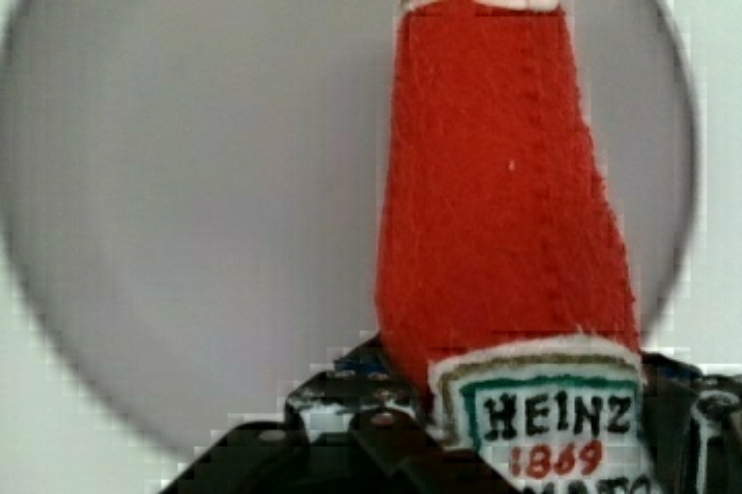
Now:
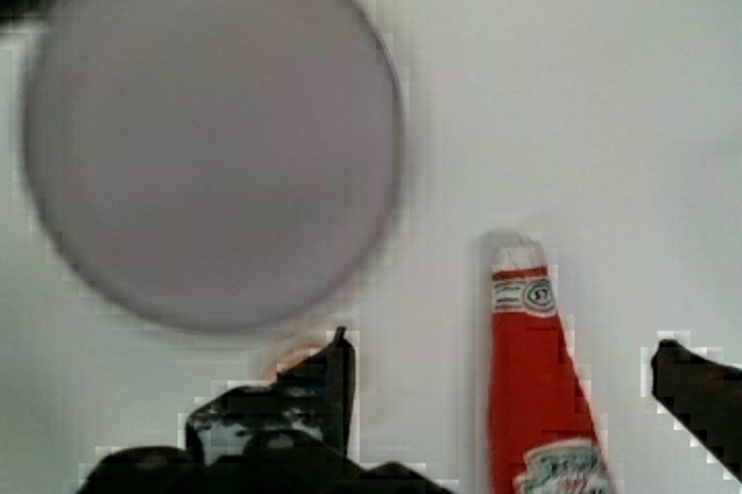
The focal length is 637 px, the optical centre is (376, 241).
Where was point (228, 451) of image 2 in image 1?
on the gripper
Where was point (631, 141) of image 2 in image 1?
out of view
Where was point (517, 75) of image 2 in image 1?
out of view
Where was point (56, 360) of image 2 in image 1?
out of view
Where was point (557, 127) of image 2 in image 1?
out of view
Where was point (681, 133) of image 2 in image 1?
out of view
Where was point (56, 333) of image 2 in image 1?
out of view
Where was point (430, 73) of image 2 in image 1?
out of view
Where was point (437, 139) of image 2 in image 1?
out of view
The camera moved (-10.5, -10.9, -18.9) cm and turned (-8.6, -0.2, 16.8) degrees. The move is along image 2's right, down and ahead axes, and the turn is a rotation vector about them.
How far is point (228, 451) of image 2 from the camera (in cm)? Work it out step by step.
Match in image 1: it moves with the camera, so can't triangulate
Estimated depth ≈ 10.4 cm
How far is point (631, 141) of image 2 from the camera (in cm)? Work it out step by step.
Match in image 1: out of view, so can't triangulate
Estimated depth ≈ 38.2 cm
